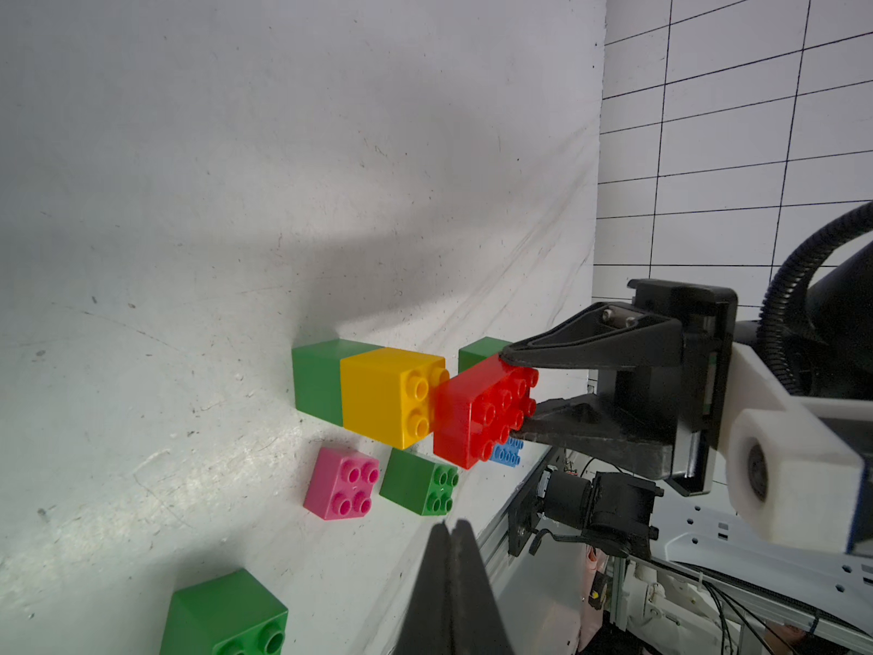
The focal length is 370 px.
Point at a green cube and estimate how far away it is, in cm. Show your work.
Location: (227, 617)
Endpoints: (168, 612), (287, 612)
Apparent size = 287 - 168 = 119 px
Physical size ≈ 4.8 cm
Distance = focal length × physical size / apparent size = 370 × 4.8 / 119 = 14.9 cm
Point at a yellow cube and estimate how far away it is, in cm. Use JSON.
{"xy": [391, 378], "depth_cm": 15.1}
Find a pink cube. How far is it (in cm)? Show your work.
Location: (344, 478)
Endpoints: (311, 477), (371, 494)
Apparent size = √((371 - 311)² + (494 - 477)²) = 62 px
Physical size ≈ 3.7 cm
Distance = focal length × physical size / apparent size = 370 × 3.7 / 62 = 22.1 cm
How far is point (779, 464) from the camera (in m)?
0.11
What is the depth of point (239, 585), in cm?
16.9
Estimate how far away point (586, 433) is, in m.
0.19
